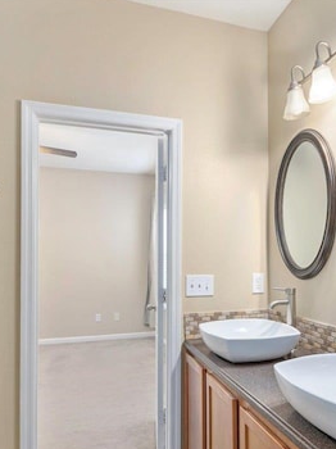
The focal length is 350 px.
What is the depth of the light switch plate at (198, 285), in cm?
206.3
